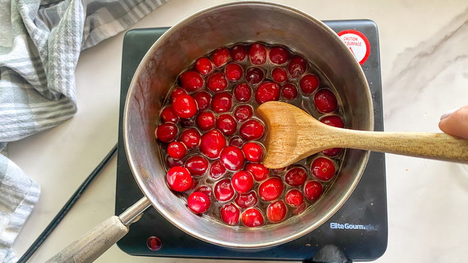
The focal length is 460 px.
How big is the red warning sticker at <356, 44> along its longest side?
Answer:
2.8 cm
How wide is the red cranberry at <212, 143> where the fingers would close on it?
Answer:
1.7 cm
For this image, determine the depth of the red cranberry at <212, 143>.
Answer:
34.5 cm
